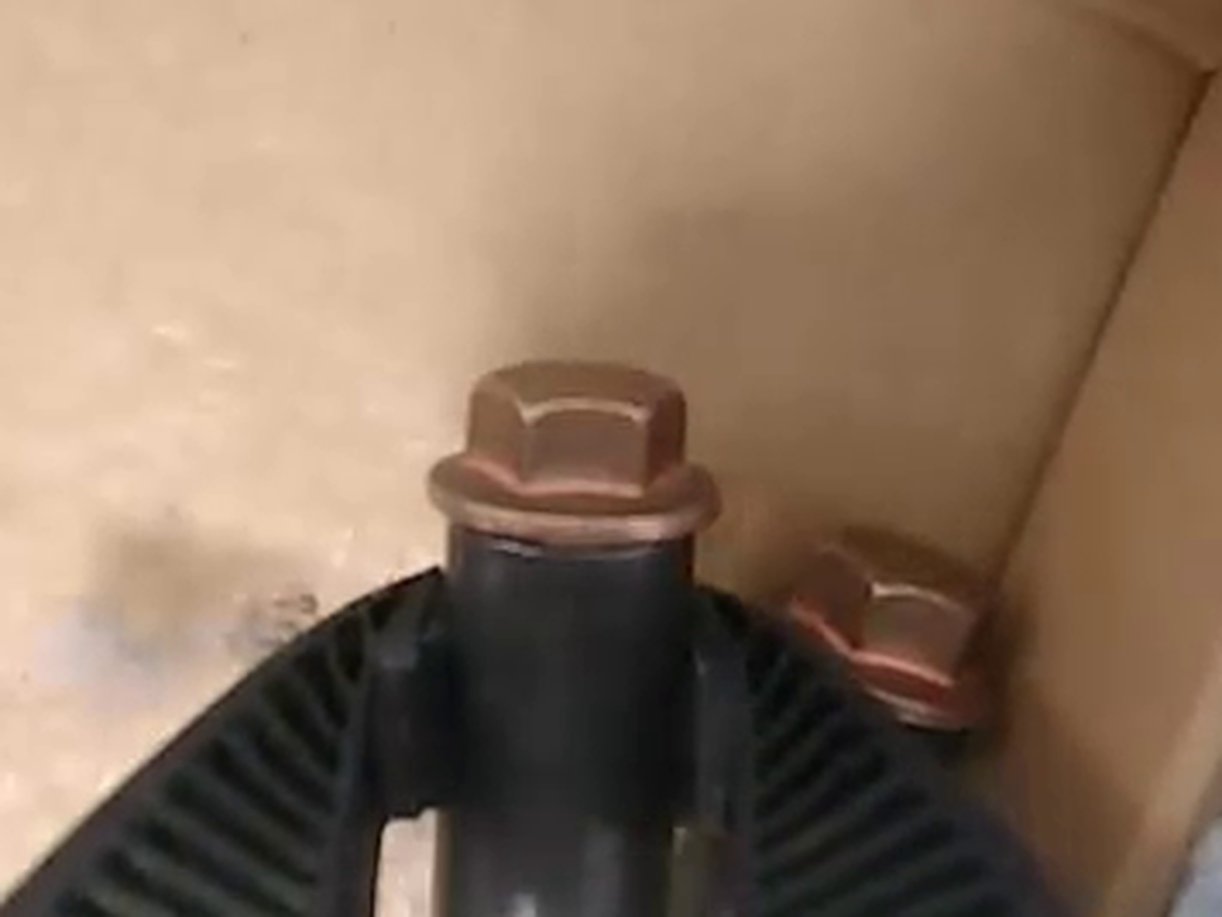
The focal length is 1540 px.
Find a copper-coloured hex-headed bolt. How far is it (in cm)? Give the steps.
Location: (887, 599)
Edges: (822, 543), (991, 694)
Size in pixels = √((991 − 822)² + (694 − 543)²) = 227 px
Actual size ≈ 1.9 cm
Distance from the camera = focal length × actual size / size in pixels = 1540 × 1.9 / 227 = 12.9 cm
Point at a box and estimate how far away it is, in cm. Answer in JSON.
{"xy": [163, 12], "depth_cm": 13.8}
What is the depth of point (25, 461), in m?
0.142
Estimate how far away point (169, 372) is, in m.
0.141
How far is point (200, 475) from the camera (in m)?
0.141
